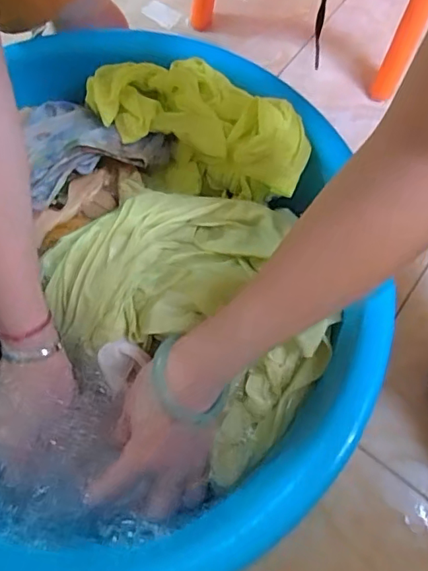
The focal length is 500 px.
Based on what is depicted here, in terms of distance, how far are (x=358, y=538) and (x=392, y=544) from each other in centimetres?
3.0

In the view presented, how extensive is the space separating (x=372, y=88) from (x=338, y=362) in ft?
1.436

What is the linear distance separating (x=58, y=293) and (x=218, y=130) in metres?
0.205

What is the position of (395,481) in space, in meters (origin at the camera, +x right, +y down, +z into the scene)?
(0.175, 0.187, 0.508)

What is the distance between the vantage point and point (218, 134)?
443 millimetres

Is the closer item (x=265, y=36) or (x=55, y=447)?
(x=55, y=447)

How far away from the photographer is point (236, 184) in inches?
18.17

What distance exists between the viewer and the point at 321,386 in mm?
408

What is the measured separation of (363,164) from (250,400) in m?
0.228

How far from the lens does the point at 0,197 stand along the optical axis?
1.129 feet

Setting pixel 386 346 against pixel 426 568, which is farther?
pixel 426 568

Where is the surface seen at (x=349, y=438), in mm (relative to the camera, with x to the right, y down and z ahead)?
(93, 104, 358)

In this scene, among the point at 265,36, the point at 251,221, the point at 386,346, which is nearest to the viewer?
the point at 386,346

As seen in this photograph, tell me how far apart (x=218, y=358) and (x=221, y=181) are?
7.67 inches

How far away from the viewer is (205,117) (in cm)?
44.2

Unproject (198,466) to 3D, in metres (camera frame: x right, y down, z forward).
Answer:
(-0.013, 0.139, 0.402)

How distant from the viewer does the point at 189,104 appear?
1.446 feet

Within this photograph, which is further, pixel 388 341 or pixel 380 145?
pixel 388 341

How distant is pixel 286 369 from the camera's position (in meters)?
0.430

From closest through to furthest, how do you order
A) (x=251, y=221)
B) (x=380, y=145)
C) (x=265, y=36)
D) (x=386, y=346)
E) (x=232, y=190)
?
(x=380, y=145) < (x=386, y=346) < (x=251, y=221) < (x=232, y=190) < (x=265, y=36)

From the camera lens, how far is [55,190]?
44.0cm

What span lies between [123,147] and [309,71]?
0.358 meters

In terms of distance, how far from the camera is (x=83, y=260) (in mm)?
434
